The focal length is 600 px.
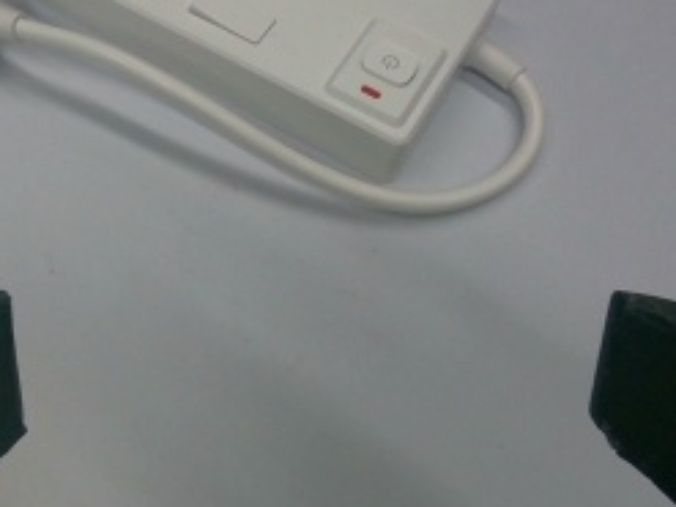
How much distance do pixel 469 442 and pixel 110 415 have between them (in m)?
0.11

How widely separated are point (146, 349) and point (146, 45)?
113mm

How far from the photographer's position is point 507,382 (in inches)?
7.61

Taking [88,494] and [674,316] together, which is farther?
[88,494]

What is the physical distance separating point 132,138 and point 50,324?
0.07 metres

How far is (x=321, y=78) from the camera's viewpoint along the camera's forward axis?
202 mm

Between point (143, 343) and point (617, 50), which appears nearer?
point (143, 343)

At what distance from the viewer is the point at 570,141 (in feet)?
0.77

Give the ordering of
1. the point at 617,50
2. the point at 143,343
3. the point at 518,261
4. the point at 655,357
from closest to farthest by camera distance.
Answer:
the point at 655,357 → the point at 143,343 → the point at 518,261 → the point at 617,50

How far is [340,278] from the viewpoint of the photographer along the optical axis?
200mm

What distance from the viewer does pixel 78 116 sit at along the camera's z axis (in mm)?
213

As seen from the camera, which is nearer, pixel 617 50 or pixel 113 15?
pixel 113 15

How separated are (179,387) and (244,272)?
43mm

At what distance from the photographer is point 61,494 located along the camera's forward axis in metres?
0.16

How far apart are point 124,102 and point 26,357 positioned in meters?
0.10

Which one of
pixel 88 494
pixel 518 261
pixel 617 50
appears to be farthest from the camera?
pixel 617 50

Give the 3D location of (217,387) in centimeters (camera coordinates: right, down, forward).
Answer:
(-3.7, 4.2, 18.0)

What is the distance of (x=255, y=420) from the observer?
17.7 centimetres

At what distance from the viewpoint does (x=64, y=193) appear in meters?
0.20

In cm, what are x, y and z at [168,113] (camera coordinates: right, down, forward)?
(-6.4, -5.2, 21.8)

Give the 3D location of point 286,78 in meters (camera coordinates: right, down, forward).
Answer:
(-0.018, -0.058, 0.201)

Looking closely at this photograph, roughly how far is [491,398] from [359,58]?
4.65 inches

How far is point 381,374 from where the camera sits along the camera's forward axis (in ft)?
0.62
